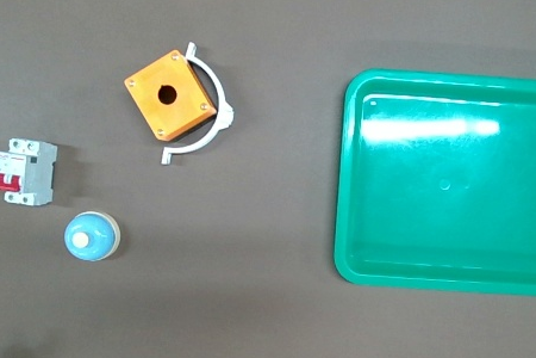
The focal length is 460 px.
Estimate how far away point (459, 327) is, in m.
0.60
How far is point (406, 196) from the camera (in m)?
0.59
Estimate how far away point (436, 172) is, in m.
0.58
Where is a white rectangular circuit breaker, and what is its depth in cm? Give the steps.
Pixel: (23, 171)
Edge pixels: (20, 203), (28, 139)
Size in pixels = sqrt((28 - 20)**2 + (203 - 139)**2) = 64 px
True size ~ 7.6 cm
Depth = focal length * true size / size in pixels = 460 * 7.6 / 64 = 54.6 cm
